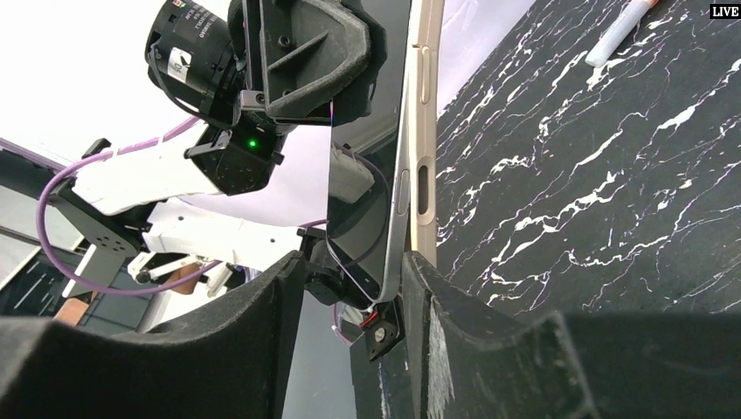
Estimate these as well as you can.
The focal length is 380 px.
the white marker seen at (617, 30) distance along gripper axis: 331 mm
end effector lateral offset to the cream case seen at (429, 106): 28 mm to the right
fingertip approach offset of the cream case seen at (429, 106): 28 mm
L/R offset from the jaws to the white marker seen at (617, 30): 282 mm to the right
